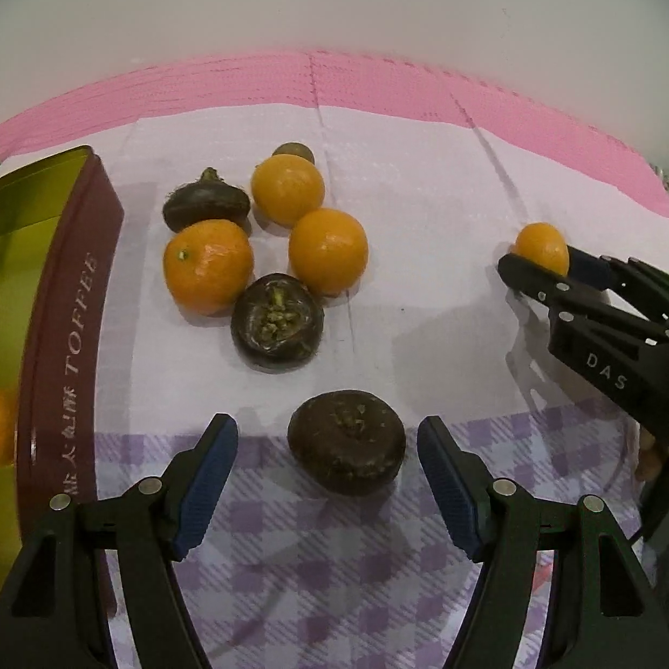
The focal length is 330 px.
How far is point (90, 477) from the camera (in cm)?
10.5
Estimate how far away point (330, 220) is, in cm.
13.3
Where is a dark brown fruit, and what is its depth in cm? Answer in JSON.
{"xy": [347, 441], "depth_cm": 10.5}
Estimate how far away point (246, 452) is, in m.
0.122
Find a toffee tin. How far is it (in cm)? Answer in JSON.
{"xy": [61, 346], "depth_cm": 10.2}
